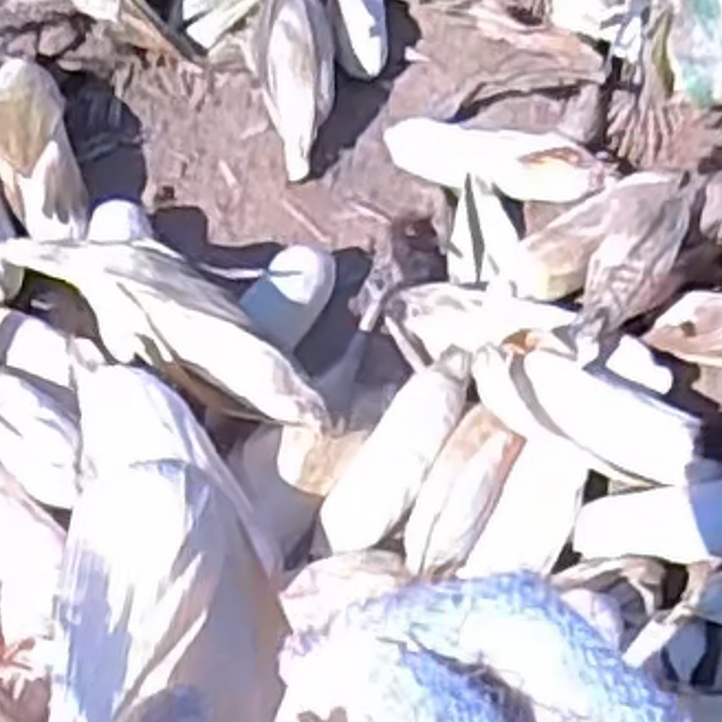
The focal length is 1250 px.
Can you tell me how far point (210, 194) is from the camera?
1139 millimetres

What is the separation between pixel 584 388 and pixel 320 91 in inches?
16.11

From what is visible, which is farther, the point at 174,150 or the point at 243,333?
the point at 174,150

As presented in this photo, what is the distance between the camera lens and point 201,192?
3.744 feet

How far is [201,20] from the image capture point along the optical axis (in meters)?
1.236

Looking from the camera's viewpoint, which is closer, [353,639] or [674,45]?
[353,639]

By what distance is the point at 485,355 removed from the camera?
2.945 ft

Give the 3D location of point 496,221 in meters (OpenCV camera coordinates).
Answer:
(0.115, -0.119, 1.090)

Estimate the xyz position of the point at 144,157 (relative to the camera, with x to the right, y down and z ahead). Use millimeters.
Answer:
(-201, -188, 1154)

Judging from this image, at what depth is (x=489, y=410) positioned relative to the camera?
0.926 m

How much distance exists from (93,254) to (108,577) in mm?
659

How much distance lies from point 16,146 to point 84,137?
0.099 metres

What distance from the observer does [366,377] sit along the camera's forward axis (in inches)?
38.89

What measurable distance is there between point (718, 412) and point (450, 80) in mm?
465

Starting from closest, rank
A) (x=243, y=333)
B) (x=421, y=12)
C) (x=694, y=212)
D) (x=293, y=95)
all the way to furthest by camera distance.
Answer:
(x=243, y=333)
(x=694, y=212)
(x=293, y=95)
(x=421, y=12)

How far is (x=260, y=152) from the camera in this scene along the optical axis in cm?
117.7

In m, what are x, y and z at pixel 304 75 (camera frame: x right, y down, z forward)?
(-0.052, -0.258, 1.148)

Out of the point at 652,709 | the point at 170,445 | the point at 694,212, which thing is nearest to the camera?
the point at 652,709

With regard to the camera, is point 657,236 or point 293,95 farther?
point 293,95

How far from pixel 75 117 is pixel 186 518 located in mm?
880

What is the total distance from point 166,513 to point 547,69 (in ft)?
2.958

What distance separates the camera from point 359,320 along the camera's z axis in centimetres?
103.9

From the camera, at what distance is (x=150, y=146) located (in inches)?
46.00
